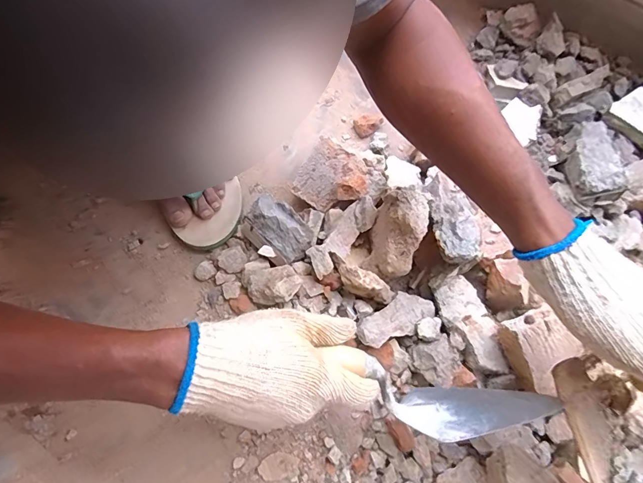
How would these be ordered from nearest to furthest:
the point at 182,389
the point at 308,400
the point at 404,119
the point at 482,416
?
1. the point at 182,389
2. the point at 308,400
3. the point at 482,416
4. the point at 404,119

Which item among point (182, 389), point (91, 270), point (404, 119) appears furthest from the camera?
point (91, 270)

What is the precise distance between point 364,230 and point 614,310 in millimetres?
277

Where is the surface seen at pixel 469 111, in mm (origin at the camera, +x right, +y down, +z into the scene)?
(116, -103, 319)

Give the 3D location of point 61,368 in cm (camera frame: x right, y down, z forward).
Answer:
(-16.6, 8.1, 23.5)

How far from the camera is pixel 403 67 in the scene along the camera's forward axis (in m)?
0.340

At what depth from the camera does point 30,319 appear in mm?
256

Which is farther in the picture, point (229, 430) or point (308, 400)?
point (229, 430)

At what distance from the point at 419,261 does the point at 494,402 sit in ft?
0.687

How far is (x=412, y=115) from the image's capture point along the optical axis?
35.3 cm

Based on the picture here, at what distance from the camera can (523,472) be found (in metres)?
0.413

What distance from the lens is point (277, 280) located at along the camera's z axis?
457 millimetres

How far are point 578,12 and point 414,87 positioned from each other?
46.5 centimetres

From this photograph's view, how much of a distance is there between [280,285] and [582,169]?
430 millimetres

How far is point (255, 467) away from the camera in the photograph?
43.7 centimetres

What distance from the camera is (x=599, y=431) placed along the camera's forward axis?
1.214 ft

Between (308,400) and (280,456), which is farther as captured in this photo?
(280,456)

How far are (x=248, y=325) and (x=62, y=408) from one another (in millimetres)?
318

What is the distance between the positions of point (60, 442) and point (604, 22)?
0.927 m

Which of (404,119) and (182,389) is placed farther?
(404,119)

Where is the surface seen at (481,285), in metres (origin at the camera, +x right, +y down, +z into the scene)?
(0.214, 0.059, 0.545)

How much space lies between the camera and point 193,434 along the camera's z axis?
0.463 m

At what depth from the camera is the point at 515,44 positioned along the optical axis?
637mm
